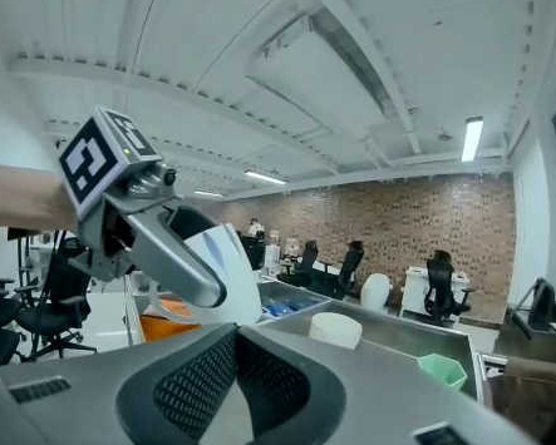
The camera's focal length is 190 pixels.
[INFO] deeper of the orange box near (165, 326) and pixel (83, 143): The orange box near (165, 326)
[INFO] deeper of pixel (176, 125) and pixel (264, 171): Pixel (264, 171)
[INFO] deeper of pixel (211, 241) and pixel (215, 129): Pixel (215, 129)
